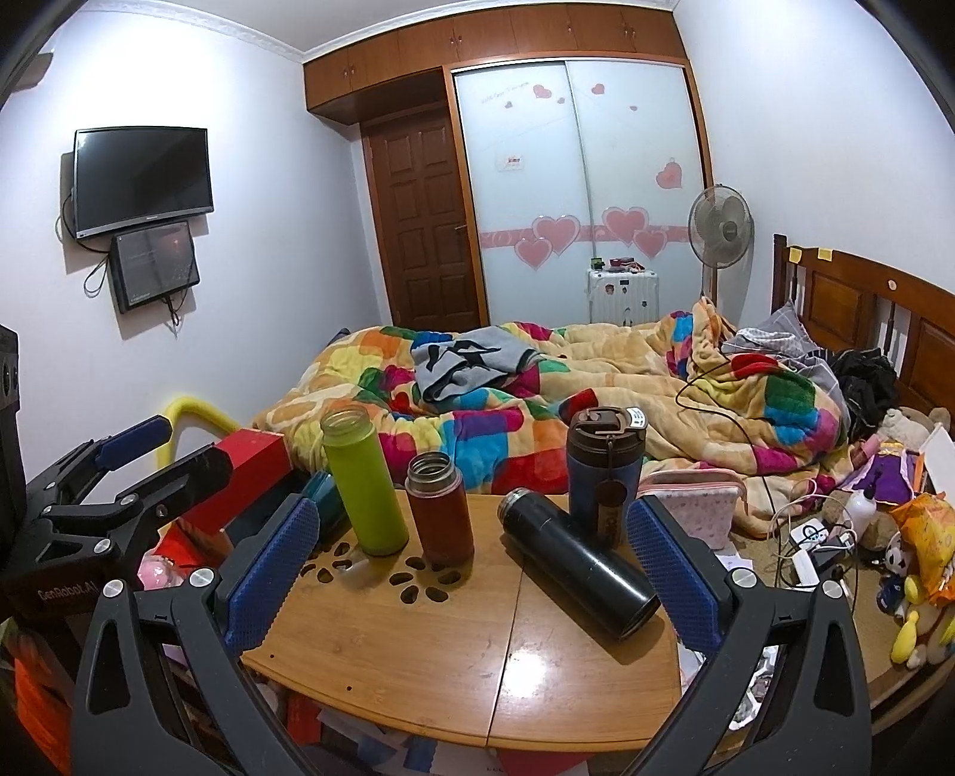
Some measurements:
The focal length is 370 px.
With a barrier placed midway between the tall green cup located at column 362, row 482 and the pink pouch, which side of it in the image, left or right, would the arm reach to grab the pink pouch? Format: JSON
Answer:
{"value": "right"}
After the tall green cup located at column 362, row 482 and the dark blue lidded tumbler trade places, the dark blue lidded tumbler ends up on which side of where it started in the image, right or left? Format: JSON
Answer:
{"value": "left"}
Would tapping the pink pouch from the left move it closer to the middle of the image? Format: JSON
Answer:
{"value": "no"}
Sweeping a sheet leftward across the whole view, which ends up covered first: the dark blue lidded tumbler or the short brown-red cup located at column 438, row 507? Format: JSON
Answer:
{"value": "the dark blue lidded tumbler"}
